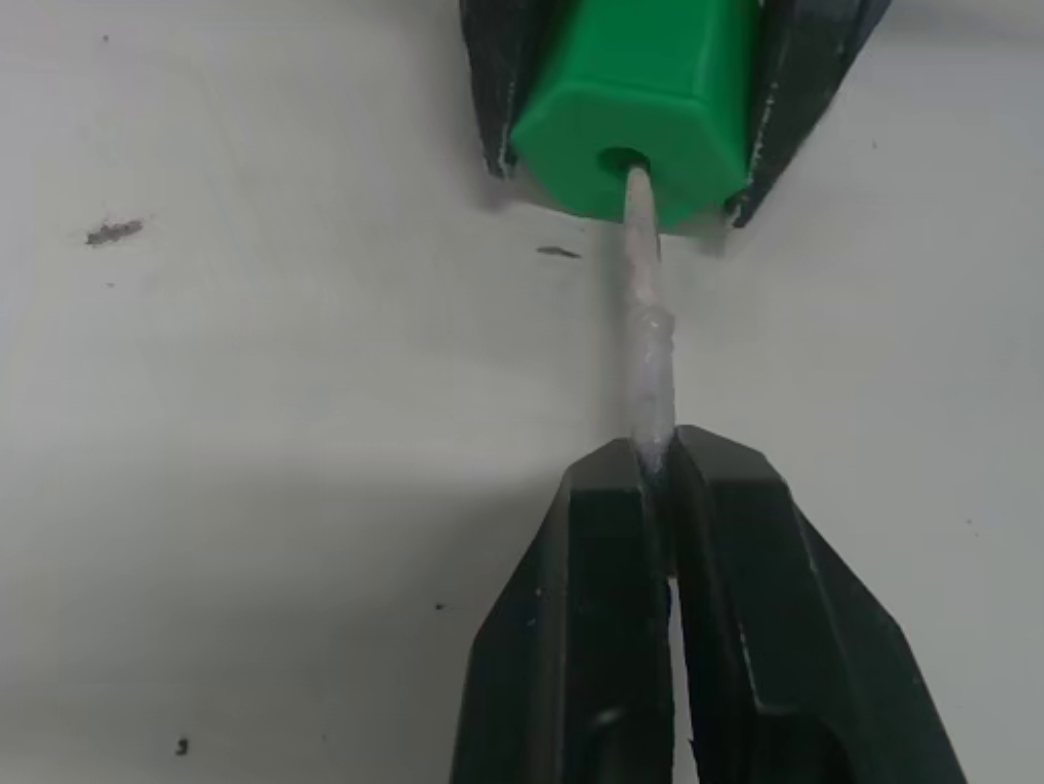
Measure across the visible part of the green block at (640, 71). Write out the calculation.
Physical size ≈ 2.6 cm
Endpoints: (545, 56), (749, 89)
Size in the image = √((749 − 545)² + (89 − 56)²) = 207 px
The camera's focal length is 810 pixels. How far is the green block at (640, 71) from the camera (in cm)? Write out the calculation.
Depth = focal length × physical size / size in the image = 810 × 2.6 / 207 = 10.2 cm
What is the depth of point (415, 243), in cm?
11.4
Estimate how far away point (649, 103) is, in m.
0.094
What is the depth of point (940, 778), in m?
0.056
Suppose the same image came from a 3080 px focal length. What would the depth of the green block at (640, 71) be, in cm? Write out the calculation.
Depth = focal length × physical size / size in the image = 3080 × 2.6 / 207 = 38.7 cm
